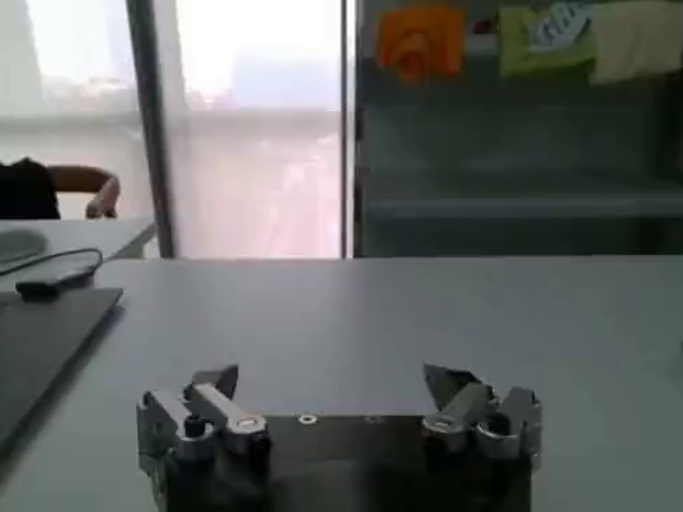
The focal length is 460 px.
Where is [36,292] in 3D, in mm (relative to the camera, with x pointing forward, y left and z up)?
(432, 305, -37)

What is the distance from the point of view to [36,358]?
0.329 metres

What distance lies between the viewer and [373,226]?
4.895ft

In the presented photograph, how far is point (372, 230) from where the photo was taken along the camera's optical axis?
4.929 ft

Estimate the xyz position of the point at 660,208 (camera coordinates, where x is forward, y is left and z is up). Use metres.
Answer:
(1.145, -0.750, 0.113)

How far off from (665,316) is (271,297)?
37.2 cm

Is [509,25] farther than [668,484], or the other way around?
[509,25]

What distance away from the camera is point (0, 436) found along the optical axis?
25.2 cm

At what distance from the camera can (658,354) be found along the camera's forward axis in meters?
0.381

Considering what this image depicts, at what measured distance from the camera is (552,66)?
1014mm

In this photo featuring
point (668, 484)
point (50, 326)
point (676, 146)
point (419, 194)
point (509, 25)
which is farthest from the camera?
point (676, 146)

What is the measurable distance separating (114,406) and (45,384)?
0.051 metres

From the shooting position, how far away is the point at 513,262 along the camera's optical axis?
57.5 centimetres

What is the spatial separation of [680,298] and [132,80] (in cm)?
169.1

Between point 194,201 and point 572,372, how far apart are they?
1.569 meters

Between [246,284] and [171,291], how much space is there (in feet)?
0.267

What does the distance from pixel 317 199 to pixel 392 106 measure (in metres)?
0.450

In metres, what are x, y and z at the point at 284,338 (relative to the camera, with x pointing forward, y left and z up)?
(0.394, 0.050, -0.072)

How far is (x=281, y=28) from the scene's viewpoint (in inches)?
59.42

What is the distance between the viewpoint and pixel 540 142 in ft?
4.773

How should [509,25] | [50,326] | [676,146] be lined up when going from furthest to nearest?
1. [676,146]
2. [509,25]
3. [50,326]

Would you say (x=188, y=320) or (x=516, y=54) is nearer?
(x=188, y=320)
